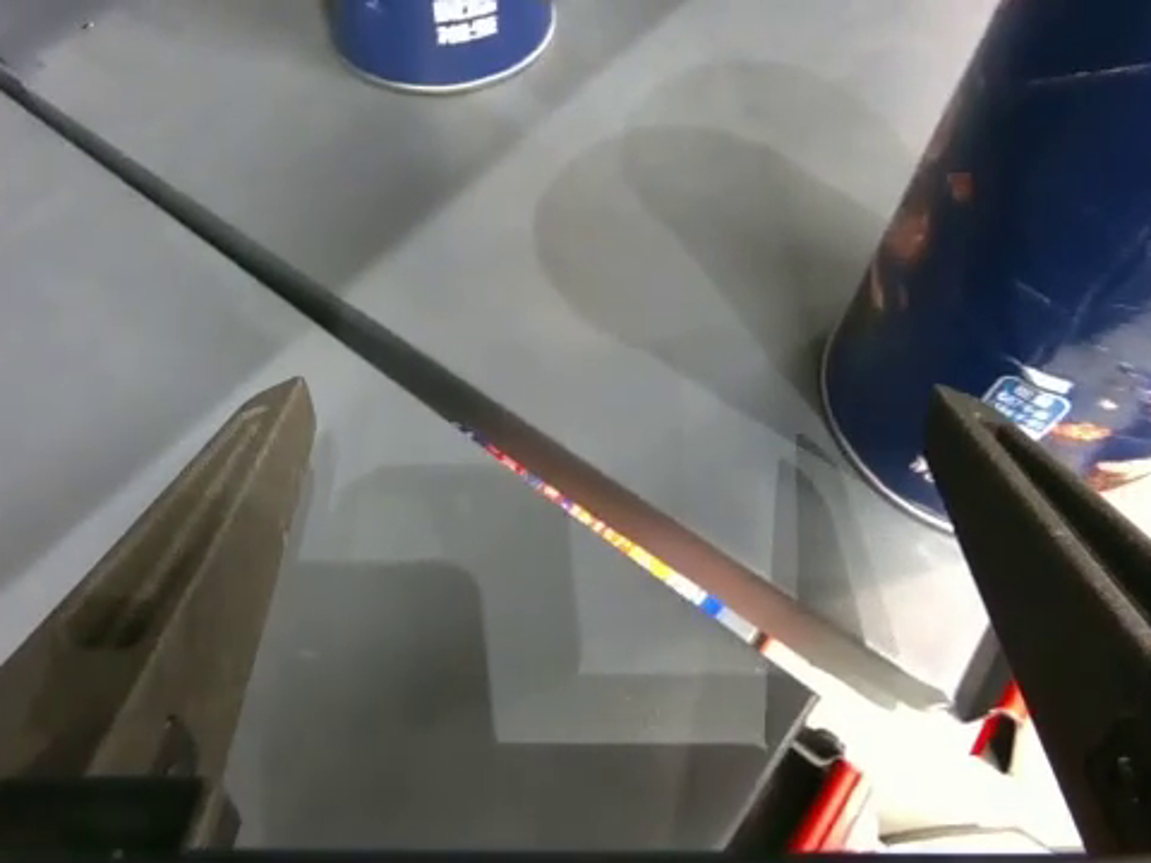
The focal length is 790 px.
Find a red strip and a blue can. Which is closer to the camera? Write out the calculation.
Red strip: pixel (833, 816), depth: about 13.6 cm
Blue can: pixel (432, 46), depth: about 21.2 cm
Compare the depths: 13.6 < 21.2
Closer: red strip
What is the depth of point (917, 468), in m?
0.149
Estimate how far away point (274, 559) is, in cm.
10.9
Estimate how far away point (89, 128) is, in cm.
21.6
